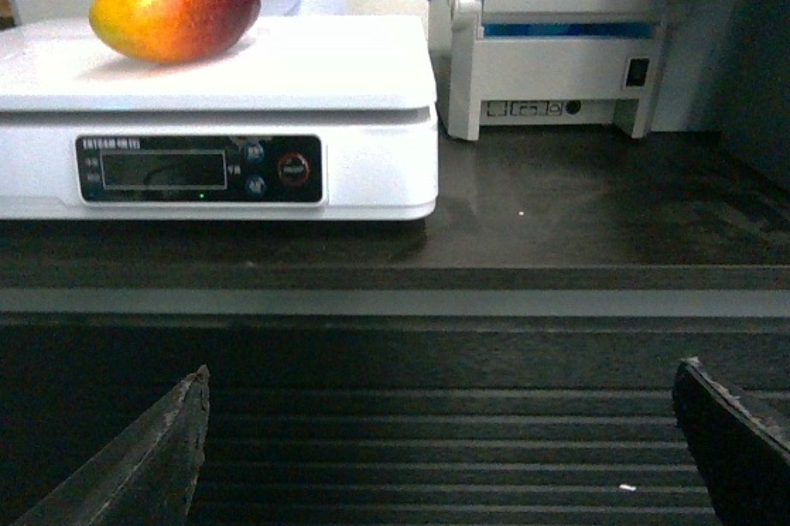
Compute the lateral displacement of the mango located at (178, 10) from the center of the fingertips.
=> 5.1 inches left
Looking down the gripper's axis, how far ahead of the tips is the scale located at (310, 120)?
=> 9.0 inches
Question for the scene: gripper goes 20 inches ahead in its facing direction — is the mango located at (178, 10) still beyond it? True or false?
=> false
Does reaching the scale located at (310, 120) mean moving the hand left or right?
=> left
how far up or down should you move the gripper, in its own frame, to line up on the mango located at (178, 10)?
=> 1.2 inches up
